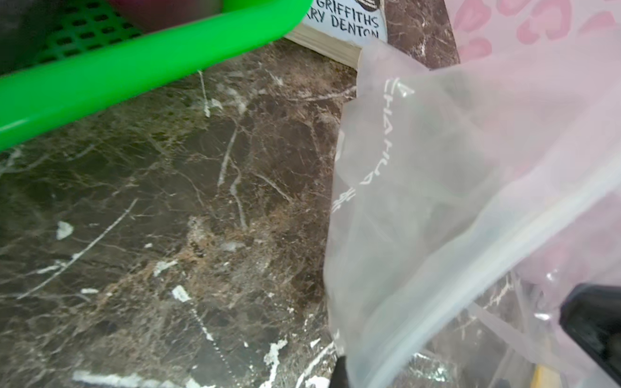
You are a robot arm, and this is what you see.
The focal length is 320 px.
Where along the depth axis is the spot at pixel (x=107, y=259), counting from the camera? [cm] 19.5 centimetres
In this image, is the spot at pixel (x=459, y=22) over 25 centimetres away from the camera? Yep
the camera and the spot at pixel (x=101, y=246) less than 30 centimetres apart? Yep
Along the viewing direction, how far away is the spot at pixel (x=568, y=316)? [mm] 103 millimetres
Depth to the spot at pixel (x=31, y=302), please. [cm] 17.6 centimetres
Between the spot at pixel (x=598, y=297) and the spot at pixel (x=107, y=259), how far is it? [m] 0.232 metres
